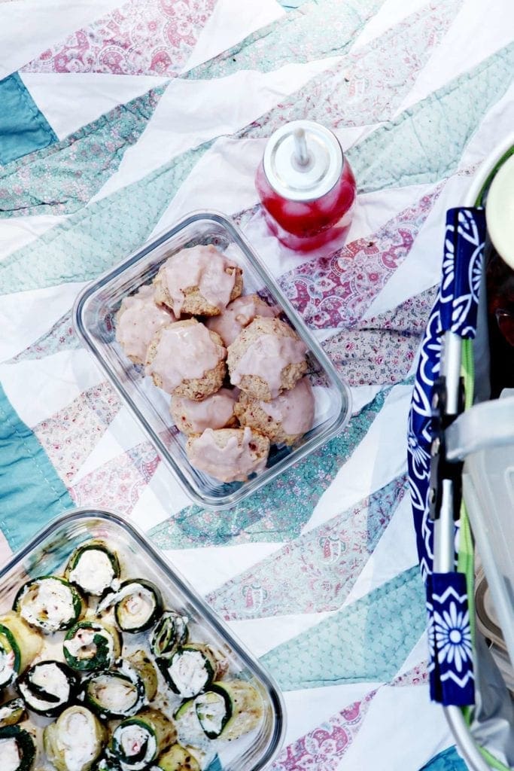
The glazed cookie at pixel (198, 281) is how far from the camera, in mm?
In camera coordinates, the glazed cookie at pixel (198, 281) has a depth of 932 mm.
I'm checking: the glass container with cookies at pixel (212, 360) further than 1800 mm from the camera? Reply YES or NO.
NO
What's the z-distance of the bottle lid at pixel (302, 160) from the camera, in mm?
The estimated depth of the bottle lid at pixel (302, 160) from the camera is 913 mm.
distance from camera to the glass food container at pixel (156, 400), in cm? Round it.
Looking through the camera, the glass food container at pixel (156, 400) is about 100 cm away.
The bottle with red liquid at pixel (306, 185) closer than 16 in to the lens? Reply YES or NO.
NO
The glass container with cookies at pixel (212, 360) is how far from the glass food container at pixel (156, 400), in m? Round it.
The distance separating the glass food container at pixel (156, 400) and the glass container with cookies at pixel (212, 360) is roughly 0.09 m.
